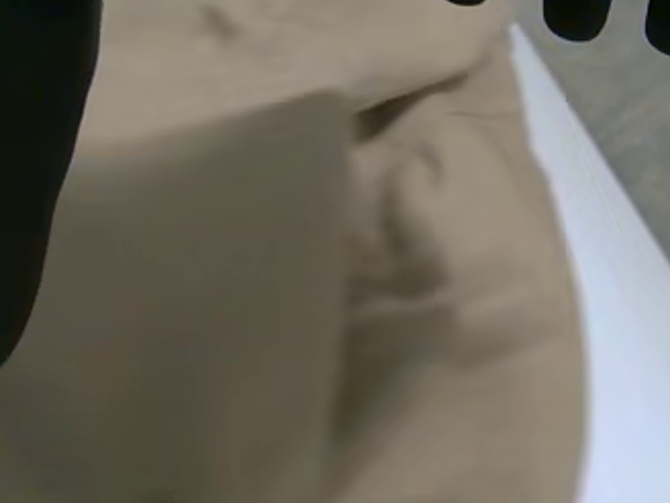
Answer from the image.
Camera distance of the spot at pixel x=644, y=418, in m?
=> It's about 0.390 m away.
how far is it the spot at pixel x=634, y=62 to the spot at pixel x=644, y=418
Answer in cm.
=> Around 37.5 cm, point to point.
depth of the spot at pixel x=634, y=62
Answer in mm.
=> Depth: 661 mm.
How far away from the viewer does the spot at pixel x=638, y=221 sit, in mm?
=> About 638 mm from the camera.
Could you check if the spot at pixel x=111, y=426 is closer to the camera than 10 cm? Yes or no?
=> No.
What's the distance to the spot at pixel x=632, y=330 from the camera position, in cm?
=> Its depth is about 45.7 cm.
